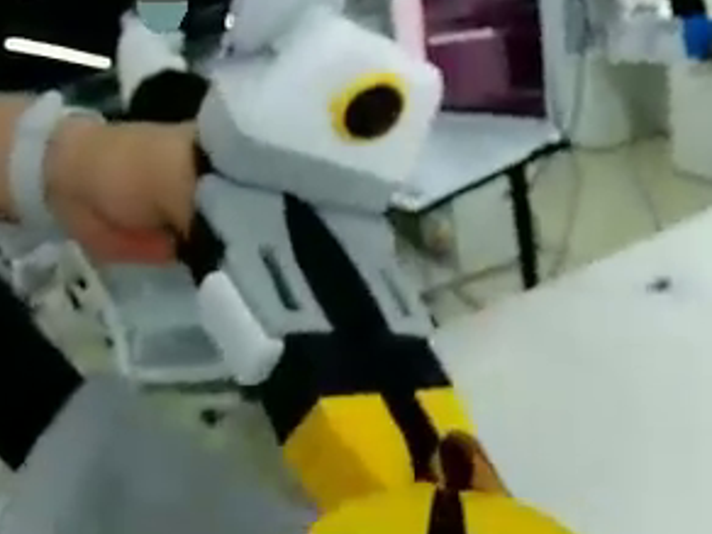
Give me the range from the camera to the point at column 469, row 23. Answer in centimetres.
The estimated depth of the point at column 469, row 23 from the camera is 66.4 centimetres.
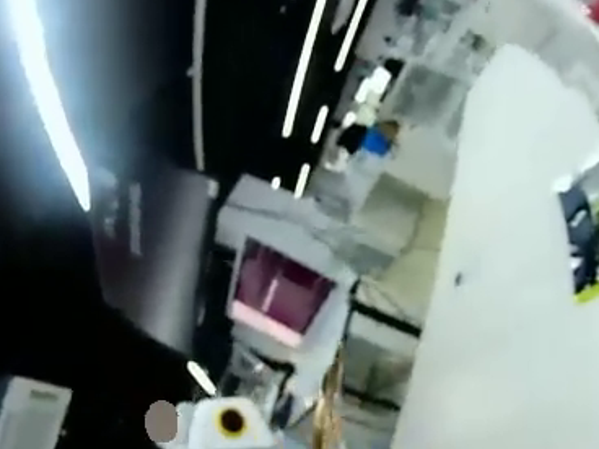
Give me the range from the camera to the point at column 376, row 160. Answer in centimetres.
The estimated depth of the point at column 376, row 160 from the camera is 305.4 centimetres.
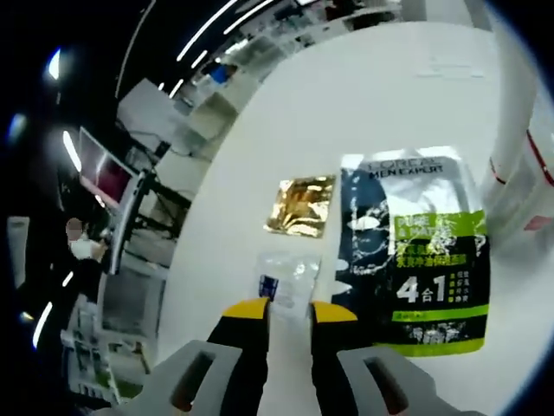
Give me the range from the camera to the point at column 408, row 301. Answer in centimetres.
The estimated depth of the point at column 408, row 301 from the camera is 8.9 centimetres.
